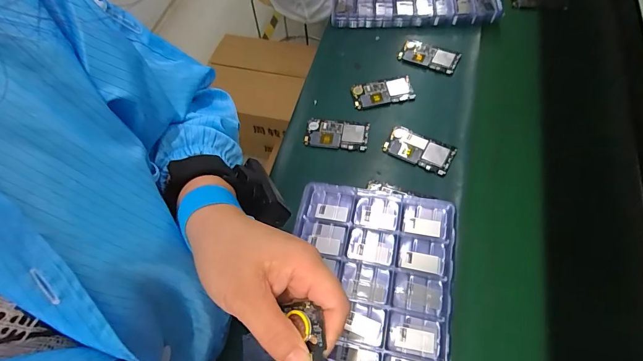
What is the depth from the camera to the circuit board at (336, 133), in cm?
67.9
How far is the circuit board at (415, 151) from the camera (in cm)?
64.6
